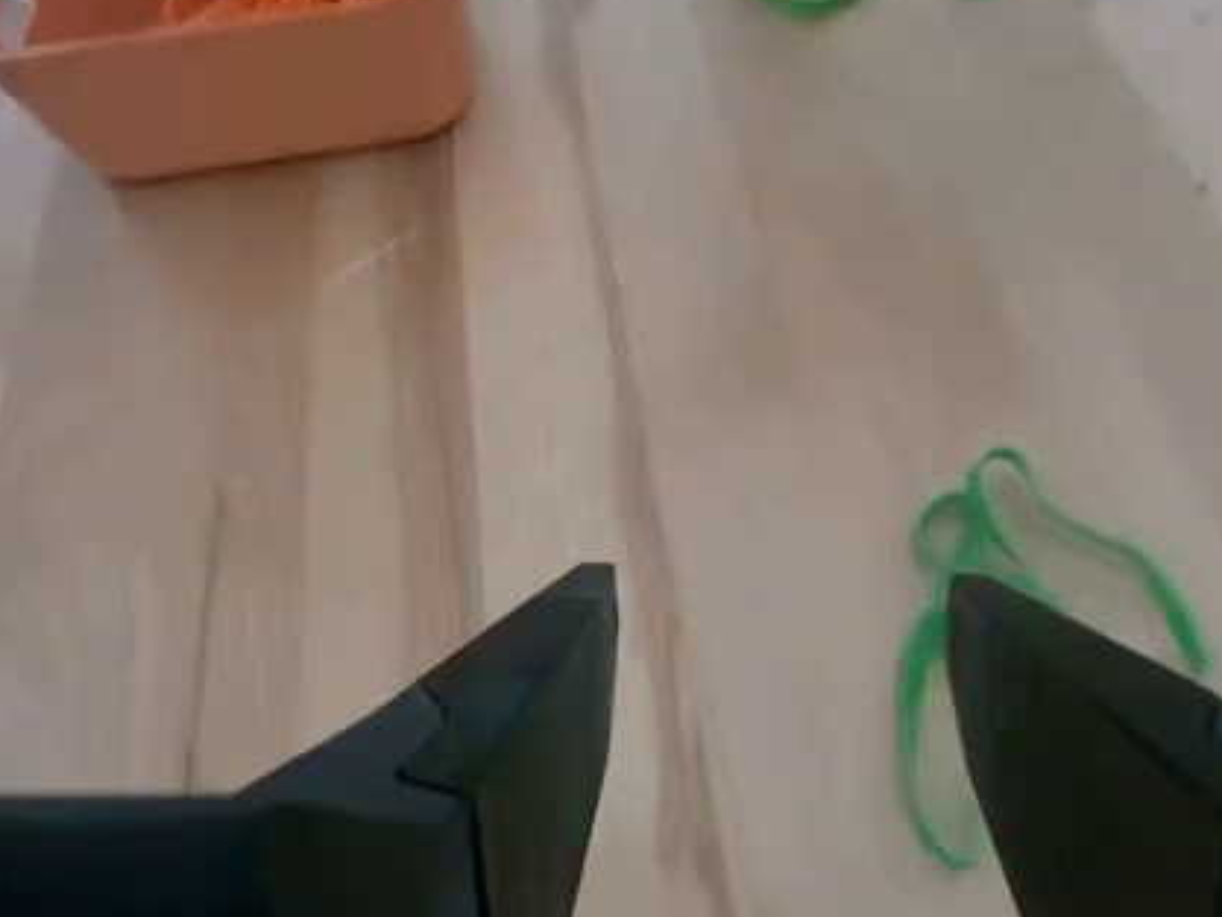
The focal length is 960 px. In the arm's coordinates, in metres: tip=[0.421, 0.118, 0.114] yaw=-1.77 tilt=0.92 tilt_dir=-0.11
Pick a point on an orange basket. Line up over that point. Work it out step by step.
Orange basket: at (159, 98)
Where the gripper would land: (812, 811)
Gap right in the picture ≈ -0.185 m
Gap up in the picture ≈ 0.199 m
Picture right, in the arm's axes = (cos(yaw), sin(yaw)) = (cos(-1.77), sin(-1.77)) = (-0.198, -0.980)
Picture up, in the arm's axes = (-sin(yaw), cos(yaw)) = (0.980, -0.198)
Move = gap right × picture right + gap up × picture up = -0.185 × (-0.198, -0.980) + 0.199 × (0.980, -0.198) = (0.232, 0.142) m
Goal = tip + move = (0.421, 0.118) + (0.232, 0.142) = (0.653, 0.260) m
Length of the move = √(0.232² + 0.142²) = 0.272 m
Lined up to begin with (within 0.02 m)? 0.272 ≥ 0.02, so no
